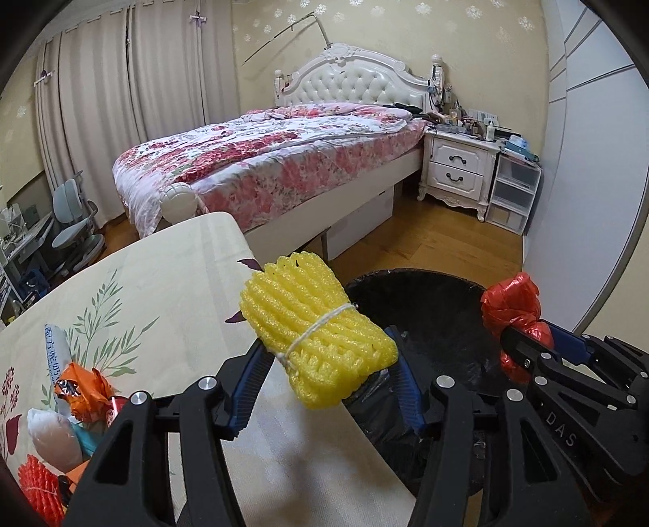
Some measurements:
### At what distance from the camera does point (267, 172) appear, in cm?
67.5 cm

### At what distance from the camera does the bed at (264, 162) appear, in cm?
66.0 cm

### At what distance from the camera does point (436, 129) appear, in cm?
139.2 cm

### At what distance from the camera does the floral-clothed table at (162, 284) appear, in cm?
21.9 cm

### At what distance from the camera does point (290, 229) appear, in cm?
86.1 cm

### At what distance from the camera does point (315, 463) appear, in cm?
10.7 cm

